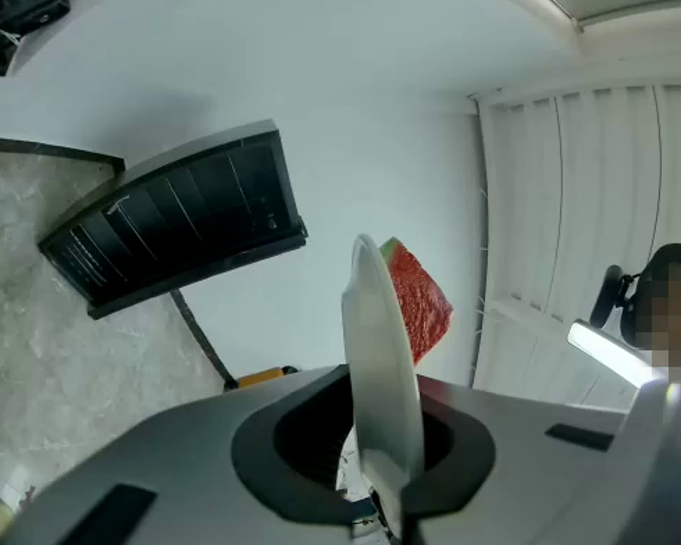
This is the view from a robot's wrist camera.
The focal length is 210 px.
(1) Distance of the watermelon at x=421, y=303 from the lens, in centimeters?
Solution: 11.4
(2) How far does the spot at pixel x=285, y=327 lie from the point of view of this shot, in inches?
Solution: 64.5
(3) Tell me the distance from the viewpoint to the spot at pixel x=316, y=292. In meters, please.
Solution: 1.585
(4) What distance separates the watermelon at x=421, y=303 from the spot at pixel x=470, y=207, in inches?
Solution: 77.8
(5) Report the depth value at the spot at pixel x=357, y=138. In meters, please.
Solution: 1.239
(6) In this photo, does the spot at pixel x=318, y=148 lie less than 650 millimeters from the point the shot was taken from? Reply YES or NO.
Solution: NO
